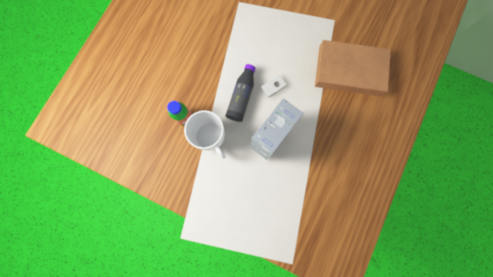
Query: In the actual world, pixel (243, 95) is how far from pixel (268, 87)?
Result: 8 centimeters
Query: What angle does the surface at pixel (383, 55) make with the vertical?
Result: 90°
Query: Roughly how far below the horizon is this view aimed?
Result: 80°
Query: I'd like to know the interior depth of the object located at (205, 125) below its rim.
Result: 9 centimeters
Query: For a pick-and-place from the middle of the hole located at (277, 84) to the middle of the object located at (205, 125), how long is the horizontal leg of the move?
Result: 23 centimeters
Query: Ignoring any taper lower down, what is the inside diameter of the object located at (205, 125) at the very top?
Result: 9 centimeters
